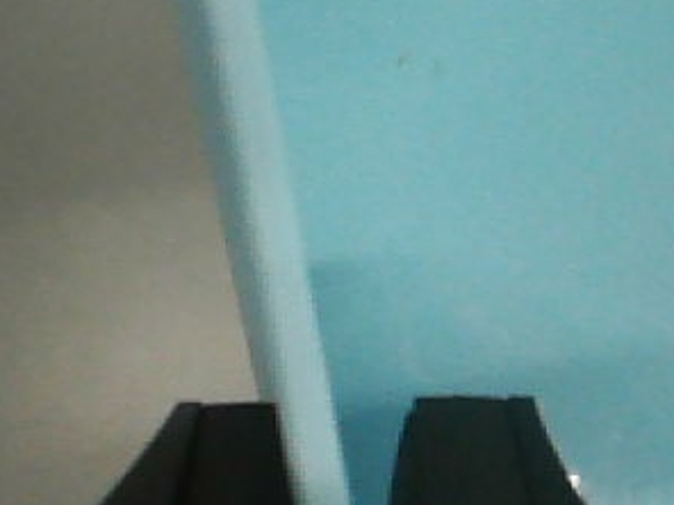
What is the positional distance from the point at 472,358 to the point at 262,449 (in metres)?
0.075

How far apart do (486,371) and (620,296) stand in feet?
0.083

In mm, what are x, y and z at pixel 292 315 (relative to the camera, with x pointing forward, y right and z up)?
(107, -4, -6)

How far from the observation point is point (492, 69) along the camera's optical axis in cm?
17.8

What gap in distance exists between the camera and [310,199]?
0.170 meters

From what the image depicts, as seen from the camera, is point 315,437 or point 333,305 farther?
point 333,305

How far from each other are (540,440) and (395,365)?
0.068 meters

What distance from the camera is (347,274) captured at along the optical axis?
0.168 meters

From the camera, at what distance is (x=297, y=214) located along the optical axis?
0.556 feet

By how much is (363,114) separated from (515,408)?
3.11 inches

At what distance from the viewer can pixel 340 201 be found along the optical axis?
17.0 centimetres

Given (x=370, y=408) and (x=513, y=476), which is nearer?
(x=513, y=476)

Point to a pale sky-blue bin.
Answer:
(659,110)

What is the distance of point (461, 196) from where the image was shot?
17.2 cm

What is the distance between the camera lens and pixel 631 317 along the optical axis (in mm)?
175

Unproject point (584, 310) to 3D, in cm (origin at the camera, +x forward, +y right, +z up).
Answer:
(17.4, 3.8, -0.9)

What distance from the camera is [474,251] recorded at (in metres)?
0.171
